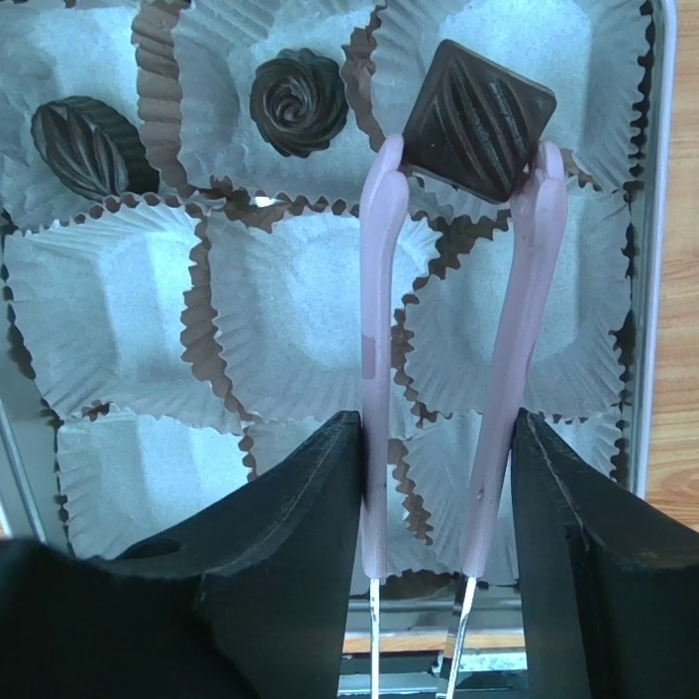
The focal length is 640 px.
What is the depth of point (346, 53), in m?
0.169
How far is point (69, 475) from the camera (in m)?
0.204
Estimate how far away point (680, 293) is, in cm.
21.4
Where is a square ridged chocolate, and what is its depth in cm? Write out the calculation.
Location: (483, 110)
Edge pixels: (417, 99), (535, 150)
Apparent size = sqrt((535 - 417)**2 + (150 - 99)**2) = 129 px
Actual size ~ 2.5 cm
Distance from the camera = focal length * actual size / apparent size = 640 * 2.5 / 129 = 12.4 cm
